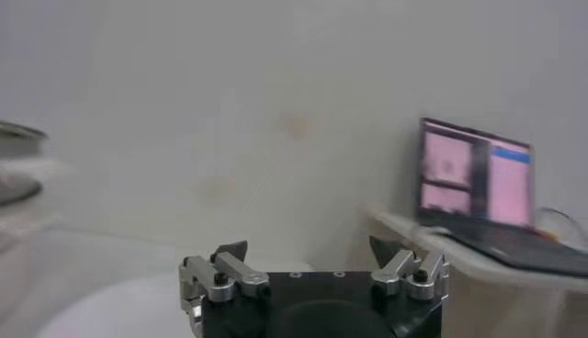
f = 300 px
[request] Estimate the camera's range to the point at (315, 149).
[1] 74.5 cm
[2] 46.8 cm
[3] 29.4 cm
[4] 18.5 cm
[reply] [1]
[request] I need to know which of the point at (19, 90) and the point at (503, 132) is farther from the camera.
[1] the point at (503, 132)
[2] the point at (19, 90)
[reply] [1]
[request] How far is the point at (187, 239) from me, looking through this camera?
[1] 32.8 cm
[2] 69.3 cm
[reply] [2]
